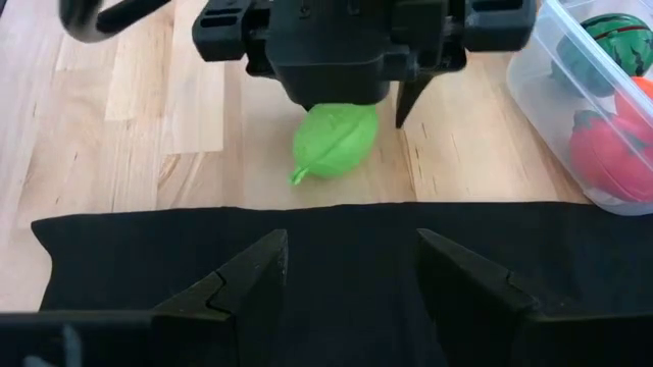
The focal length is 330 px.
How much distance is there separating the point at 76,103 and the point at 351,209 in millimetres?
232

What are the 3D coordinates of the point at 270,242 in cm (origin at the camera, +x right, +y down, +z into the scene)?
(-1.5, 1.6, 9.3)

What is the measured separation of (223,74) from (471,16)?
0.198 m

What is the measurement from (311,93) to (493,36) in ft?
0.310

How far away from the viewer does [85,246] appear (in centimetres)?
20.1

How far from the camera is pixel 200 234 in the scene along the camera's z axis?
0.659 feet

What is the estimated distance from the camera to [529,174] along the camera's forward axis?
0.844 feet

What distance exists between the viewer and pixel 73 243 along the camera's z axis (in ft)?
0.659

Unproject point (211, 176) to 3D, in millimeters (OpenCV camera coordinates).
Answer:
(-82, -7, 240)

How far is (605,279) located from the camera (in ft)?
0.724

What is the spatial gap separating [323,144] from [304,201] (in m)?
0.047

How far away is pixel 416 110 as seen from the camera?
10.87 inches

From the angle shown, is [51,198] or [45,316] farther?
[51,198]

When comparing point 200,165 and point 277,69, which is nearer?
point 277,69

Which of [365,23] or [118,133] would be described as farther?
[118,133]

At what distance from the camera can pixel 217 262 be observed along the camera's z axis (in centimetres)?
19.8

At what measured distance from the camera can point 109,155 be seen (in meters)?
0.243
